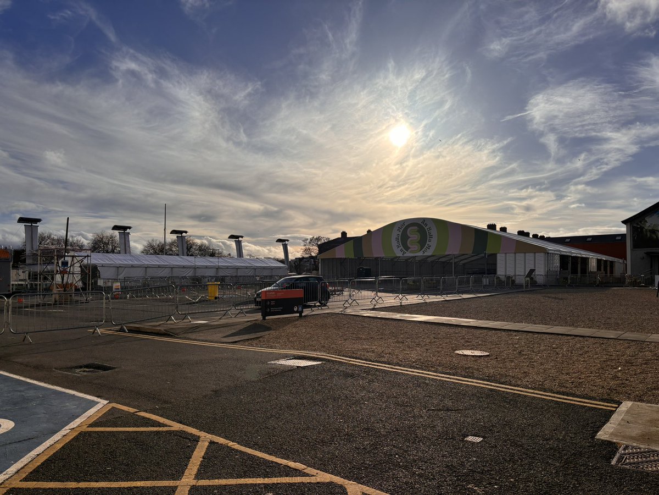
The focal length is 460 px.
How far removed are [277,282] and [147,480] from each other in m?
19.8

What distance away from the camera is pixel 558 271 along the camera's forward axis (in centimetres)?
4547

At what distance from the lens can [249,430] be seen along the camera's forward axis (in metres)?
5.54

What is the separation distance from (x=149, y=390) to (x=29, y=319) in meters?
13.9

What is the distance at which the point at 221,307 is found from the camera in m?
22.5

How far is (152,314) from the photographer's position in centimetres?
2105

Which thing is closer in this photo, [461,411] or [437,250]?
[461,411]

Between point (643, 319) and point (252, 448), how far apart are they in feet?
57.5

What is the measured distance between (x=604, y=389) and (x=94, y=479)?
743 centimetres

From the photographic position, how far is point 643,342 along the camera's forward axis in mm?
12156

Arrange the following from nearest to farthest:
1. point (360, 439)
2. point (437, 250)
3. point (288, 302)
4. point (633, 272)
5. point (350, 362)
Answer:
point (360, 439), point (350, 362), point (288, 302), point (437, 250), point (633, 272)

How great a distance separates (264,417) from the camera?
6043 millimetres

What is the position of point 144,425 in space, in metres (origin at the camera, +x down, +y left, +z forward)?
(2.22, 2.31, 5.76)

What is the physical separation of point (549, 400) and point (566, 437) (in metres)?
1.73

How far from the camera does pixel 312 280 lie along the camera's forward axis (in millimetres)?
24641

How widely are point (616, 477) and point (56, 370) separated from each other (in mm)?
9584

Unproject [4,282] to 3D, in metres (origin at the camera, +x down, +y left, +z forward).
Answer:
(2.45, 22.49, 31.94)

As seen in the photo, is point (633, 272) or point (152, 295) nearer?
point (152, 295)

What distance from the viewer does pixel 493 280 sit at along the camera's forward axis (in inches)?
1598

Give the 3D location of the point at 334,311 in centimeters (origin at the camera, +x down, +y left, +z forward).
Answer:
(293, -24, 2128)

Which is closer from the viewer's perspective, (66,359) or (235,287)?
(66,359)

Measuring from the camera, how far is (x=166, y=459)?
4715mm

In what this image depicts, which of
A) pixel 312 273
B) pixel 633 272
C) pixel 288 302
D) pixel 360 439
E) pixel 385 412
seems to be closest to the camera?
pixel 360 439
